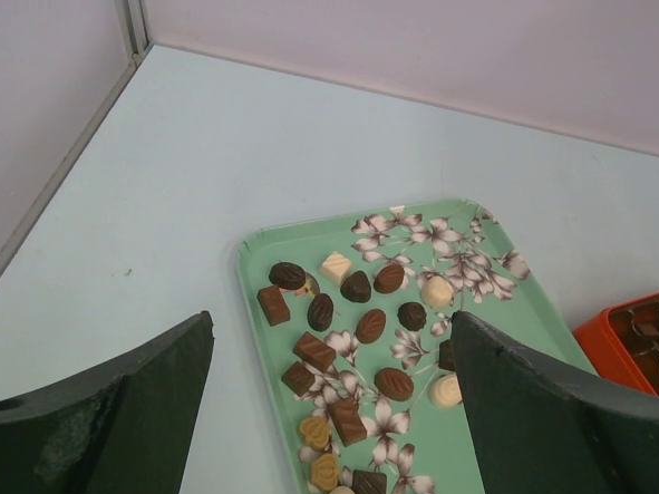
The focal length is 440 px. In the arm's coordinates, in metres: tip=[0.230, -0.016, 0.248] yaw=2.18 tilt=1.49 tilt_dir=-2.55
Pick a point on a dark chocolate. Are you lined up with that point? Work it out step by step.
Dark chocolate: pixel (356, 289)
Spot straight below the gripper: (287, 461)
Offset right in the picture ≈ 0.057 m
Offset up in the picture ≈ 0.157 m
Picture right, in the arm's axes = (cos(yaw), sin(yaw)) = (cos(2.18), sin(2.18)) = (-0.572, 0.820)
Picture up, in the arm's axes = (-sin(yaw), cos(yaw)) = (-0.820, -0.572)
Move = offset right · picture right + offset up · picture up = 0.057 · (-0.572, 0.820) + 0.157 · (-0.820, -0.572) = (-0.161, -0.043) m
New position = tip + move = (0.230, -0.016) + (-0.161, -0.043) = (0.069, -0.059) m
Length of the move = √((-0.161)² + (-0.043)²) = 0.167 m
Lined up (within 0.02 m)? 0.167 ≥ 0.02, so no
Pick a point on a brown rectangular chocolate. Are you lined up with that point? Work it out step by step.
Brown rectangular chocolate: pixel (311, 350)
Spot straight below the gripper: (287, 461)
Offset right in the picture ≈ 0.016 m
Offset up in the picture ≈ 0.090 m
Picture right, in the arm's axes = (cos(yaw), sin(yaw)) = (cos(2.18), sin(2.18)) = (-0.572, 0.820)
Picture up, in the arm's axes = (-sin(yaw), cos(yaw)) = (-0.820, -0.572)
Move = offset right · picture right + offset up · picture up = 0.016 · (-0.572, 0.820) + 0.090 · (-0.820, -0.572) = (-0.083, -0.038) m
New position = tip + move = (0.230, -0.016) + (-0.083, -0.038) = (0.147, -0.054) m
Length of the move = √((-0.083)² + (-0.038)²) = 0.091 m
Lined up (within 0.02 m)? 0.091 ≥ 0.02, so no
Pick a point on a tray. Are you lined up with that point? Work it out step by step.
Tray: pixel (452, 239)
Spot straight below the gripper: (287, 461)
Offset right in the picture ≈ 0.176 m
Offset up in the picture ≈ 0.245 m
Picture right, in the arm's axes = (cos(yaw), sin(yaw)) = (cos(2.18), sin(2.18)) = (-0.572, 0.820)
Picture up, in the arm's axes = (-sin(yaw), cos(yaw)) = (-0.820, -0.572)
Move = offset right · picture right + offset up · picture up = 0.176 · (-0.572, 0.820) + 0.245 · (-0.820, -0.572) = (-0.302, 0.004) m
New position = tip + move = (0.230, -0.016) + (-0.302, 0.004) = (-0.072, -0.012) m
Length of the move = √((-0.302)² + 0.004²) = 0.302 m
Lined up (within 0.02 m)? 0.302 ≥ 0.02, so no
